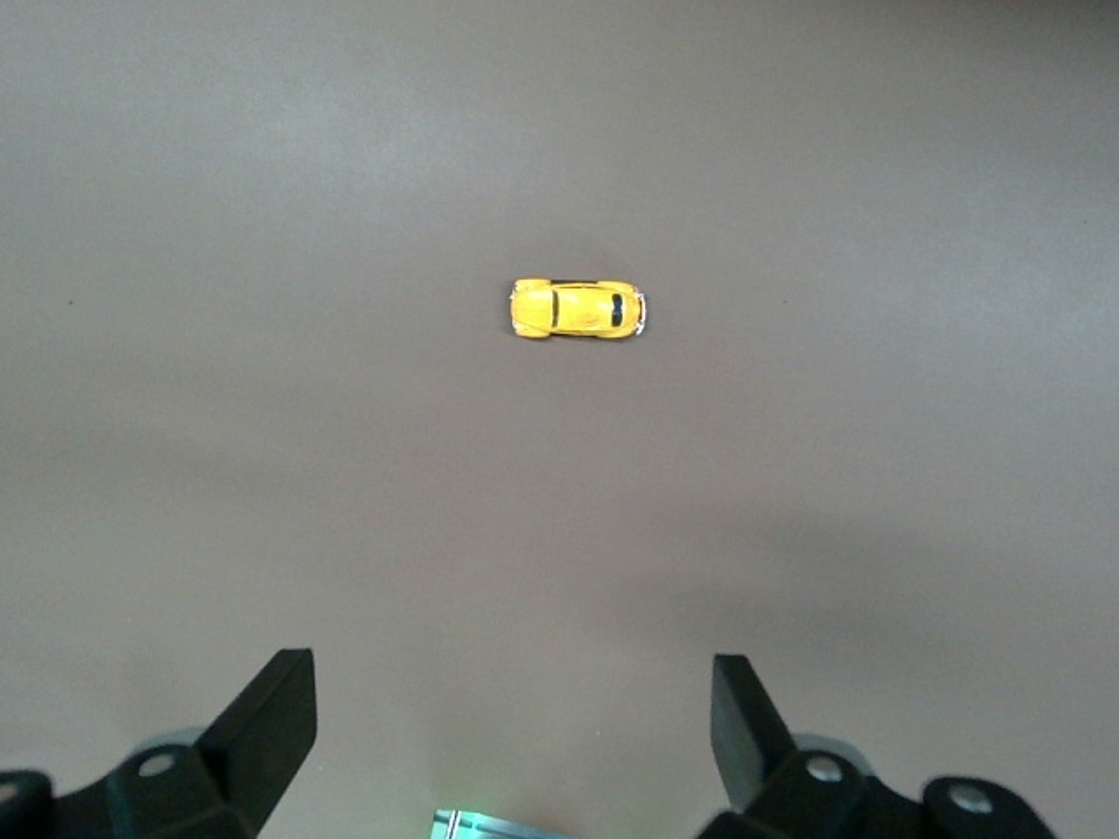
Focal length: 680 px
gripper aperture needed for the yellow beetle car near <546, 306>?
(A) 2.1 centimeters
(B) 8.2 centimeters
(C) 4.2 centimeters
(C)
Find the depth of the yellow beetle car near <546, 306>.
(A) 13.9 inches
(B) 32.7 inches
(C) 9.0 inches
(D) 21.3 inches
(D)
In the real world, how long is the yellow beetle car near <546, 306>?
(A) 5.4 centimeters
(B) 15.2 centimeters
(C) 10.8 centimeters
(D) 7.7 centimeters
(C)
